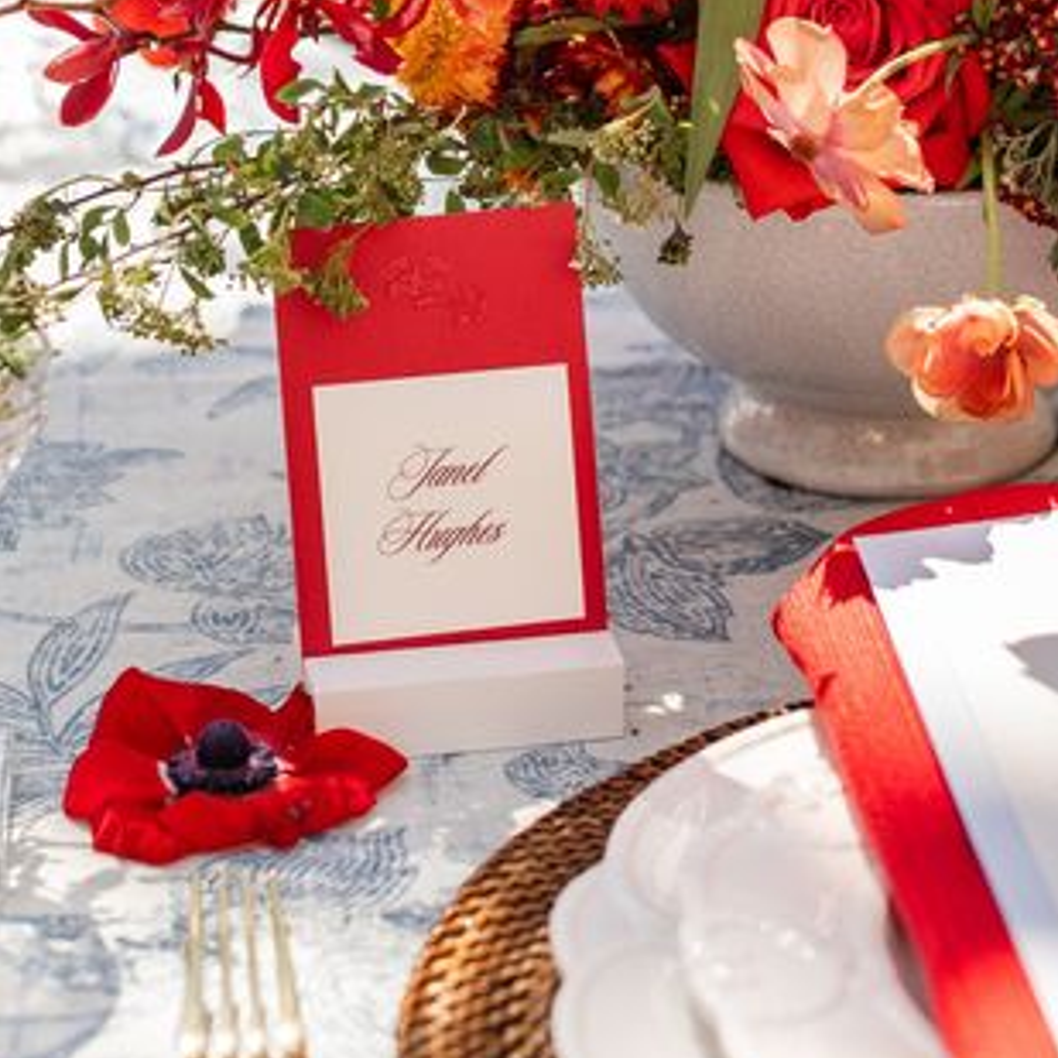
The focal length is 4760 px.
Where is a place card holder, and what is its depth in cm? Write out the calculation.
Pixel: (446, 484)
Endpoints: (433, 217), (467, 744)
Apparent span = sqrt((467 - 433)^2 + (744 - 217)^2) = 528 px
Actual span ≈ 12.9 cm
Distance from the camera = focal length * actual span / apparent span = 4760 * 12.9 / 528 = 116.3 cm
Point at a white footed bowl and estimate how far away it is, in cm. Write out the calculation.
Pixel: (837, 337)
Endpoints: (600, 237), (1056, 422)
Apparent span = sqrt((1056 - 600)^2 + (422 - 237)^2) = 492 px
Actual span ≈ 12.6 cm
Distance from the camera = focal length * actual span / apparent span = 4760 * 12.6 / 492 = 121.9 cm
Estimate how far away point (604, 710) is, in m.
1.15
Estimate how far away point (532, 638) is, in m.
1.16
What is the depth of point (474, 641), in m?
1.16
